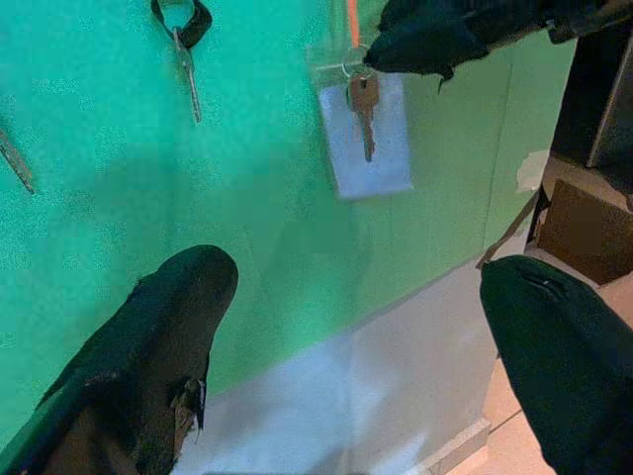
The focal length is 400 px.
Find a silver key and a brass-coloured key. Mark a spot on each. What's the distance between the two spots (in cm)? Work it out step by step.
Silver key: pixel (185, 59), depth ≈ 19.1 cm
Brass-coloured key: pixel (363, 91), depth ≈ 25.0 cm
Offset across the image ≈ 9.1 cm
Depth offset = 25.0 - 19.1 = 5.9 cm
Straight-line distance = √(offset across the image² + depth offset²) = √(9.1² + 5.9²) = 10.8 cm
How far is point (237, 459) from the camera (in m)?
0.413
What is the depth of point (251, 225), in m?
0.263
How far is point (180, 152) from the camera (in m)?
0.214
